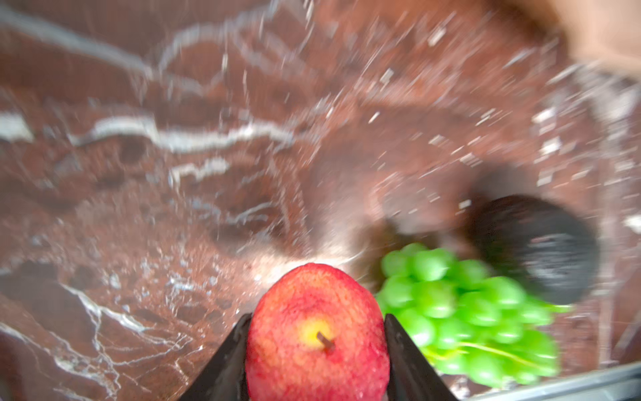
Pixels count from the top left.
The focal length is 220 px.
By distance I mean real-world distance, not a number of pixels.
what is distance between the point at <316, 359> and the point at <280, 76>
13.9 cm.
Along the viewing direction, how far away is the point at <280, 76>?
14.0 cm.
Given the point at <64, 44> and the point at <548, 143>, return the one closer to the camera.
The point at <64, 44>.
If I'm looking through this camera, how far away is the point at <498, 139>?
17.1 cm.
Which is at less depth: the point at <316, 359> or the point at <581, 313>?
The point at <316, 359>.
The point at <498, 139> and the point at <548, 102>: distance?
4.8 cm.
